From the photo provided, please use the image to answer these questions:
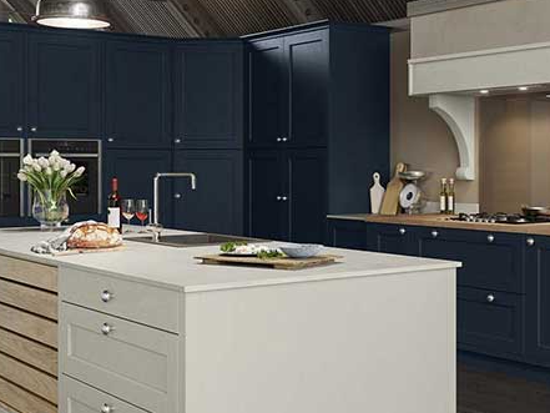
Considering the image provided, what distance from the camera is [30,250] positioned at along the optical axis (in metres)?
4.56

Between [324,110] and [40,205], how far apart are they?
105 inches

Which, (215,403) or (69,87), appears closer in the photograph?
(215,403)

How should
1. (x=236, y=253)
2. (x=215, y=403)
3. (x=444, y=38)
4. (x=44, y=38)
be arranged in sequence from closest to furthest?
(x=215, y=403), (x=236, y=253), (x=444, y=38), (x=44, y=38)

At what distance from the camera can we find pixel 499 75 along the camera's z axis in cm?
609

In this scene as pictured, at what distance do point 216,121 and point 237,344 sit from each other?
17.4 feet

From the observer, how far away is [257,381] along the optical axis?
11.2ft

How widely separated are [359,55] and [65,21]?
126 inches

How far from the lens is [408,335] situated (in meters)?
3.74

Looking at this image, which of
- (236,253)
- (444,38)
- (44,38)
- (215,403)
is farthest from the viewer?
(44,38)

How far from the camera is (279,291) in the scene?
345cm

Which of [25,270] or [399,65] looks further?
[399,65]

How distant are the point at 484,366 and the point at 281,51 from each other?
3.18 meters

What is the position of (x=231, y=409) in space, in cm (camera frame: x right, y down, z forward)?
(-14, 67, 335)

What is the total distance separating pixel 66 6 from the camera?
16.0ft

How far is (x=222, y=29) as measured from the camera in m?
10.0

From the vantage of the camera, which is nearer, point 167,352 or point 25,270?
point 167,352

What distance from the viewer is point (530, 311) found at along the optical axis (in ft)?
19.0

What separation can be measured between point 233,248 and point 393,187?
3545mm

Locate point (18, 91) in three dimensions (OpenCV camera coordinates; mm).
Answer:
(-1952, -882, 7795)

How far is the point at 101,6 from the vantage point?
4952mm

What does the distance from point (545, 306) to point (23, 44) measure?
447 centimetres

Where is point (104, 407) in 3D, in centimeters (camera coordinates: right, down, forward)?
(-62, 74, 378)
